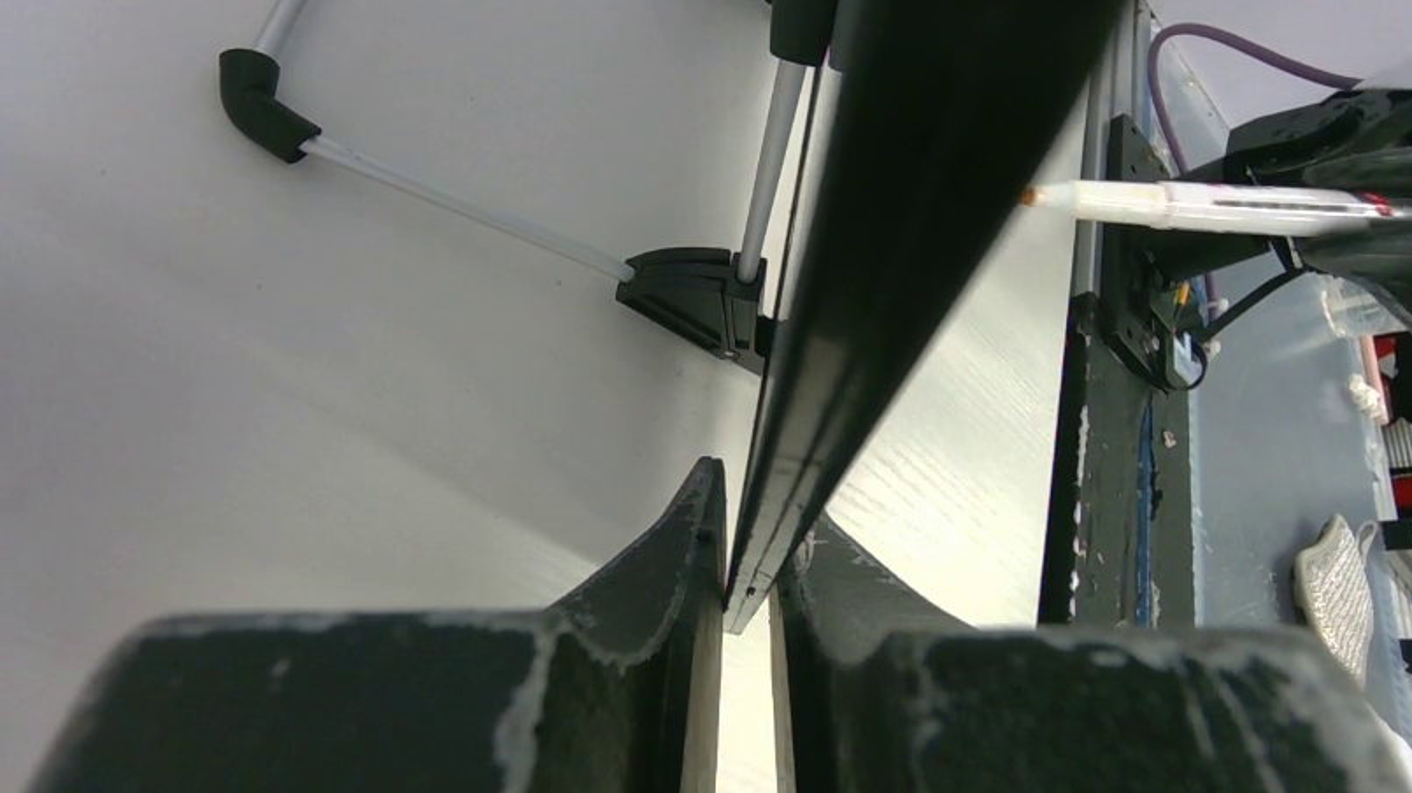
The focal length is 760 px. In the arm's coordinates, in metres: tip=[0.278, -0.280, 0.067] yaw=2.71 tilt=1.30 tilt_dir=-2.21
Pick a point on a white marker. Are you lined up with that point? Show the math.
White marker: pixel (1293, 213)
Going straight down, the gripper lands at: (600, 517)
Offset right in the image ≈ 0.088 m
Offset up in the image ≈ 0.053 m
Image right, in the arm's axes = (cos(yaw), sin(yaw)) = (cos(2.71), sin(2.71)) = (-0.908, 0.418)
Image up, in the arm's axes = (-sin(yaw), cos(yaw)) = (-0.418, -0.908)
Move = offset right · image right + offset up · image up = 0.088 · (-0.908, 0.418) + 0.053 · (-0.418, -0.908) = (-0.102, -0.011) m
New position = tip + move = (0.278, -0.280) + (-0.102, -0.011) = (0.176, -0.291) m
Distance to move = √((-0.102)² + (-0.011)²) = 0.103 m
Lined up (within 0.02 m)? 0.103 ≥ 0.02, so no
